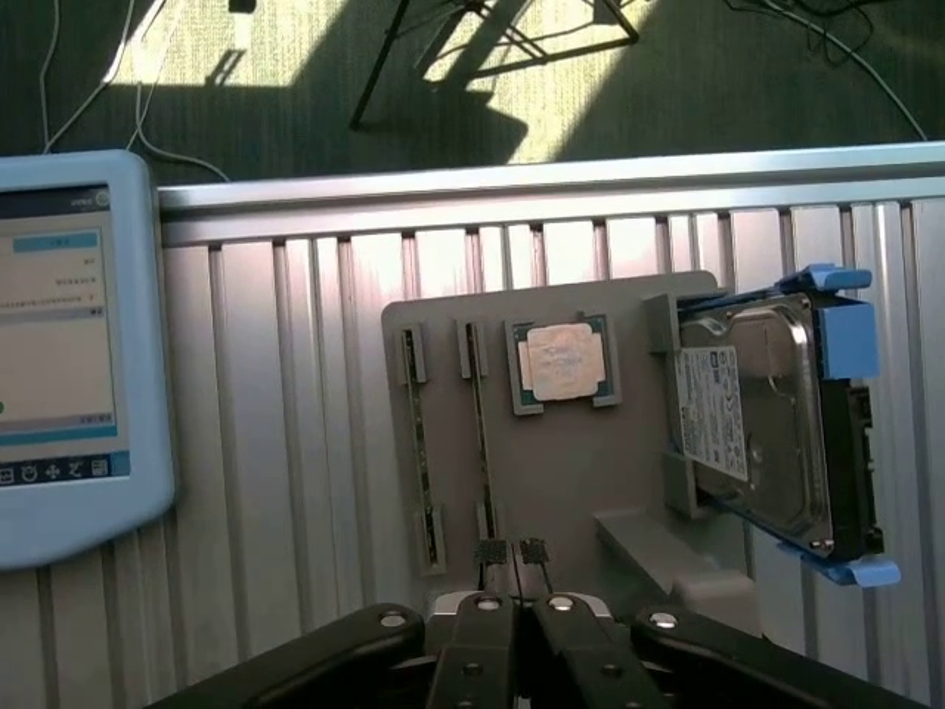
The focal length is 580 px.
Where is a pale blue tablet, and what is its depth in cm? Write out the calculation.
Position in the image: (86, 461)
Endpoints: (87, 154), (87, 547)
Size in the image = 547 - 154 = 393 px
True size: about 21.7 cm
Depth = focal length * true size / size in the image = 580 * 21.7 / 393 = 32.0 cm
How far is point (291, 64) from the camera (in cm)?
119.2
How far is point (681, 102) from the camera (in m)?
1.207
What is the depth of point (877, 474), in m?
0.368
